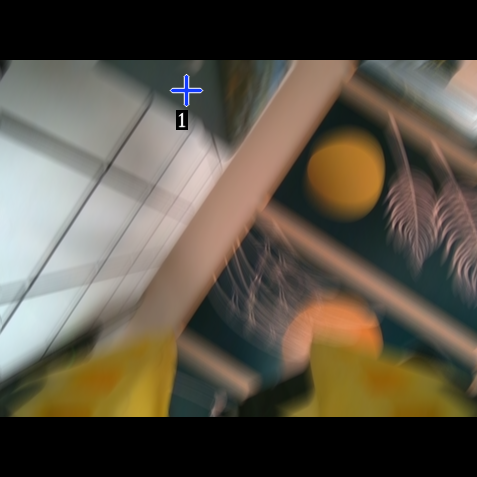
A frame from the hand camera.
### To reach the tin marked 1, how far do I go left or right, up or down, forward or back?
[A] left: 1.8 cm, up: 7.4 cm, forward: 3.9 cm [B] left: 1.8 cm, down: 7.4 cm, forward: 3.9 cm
[A] left: 1.8 cm, up: 7.4 cm, forward: 3.9 cm

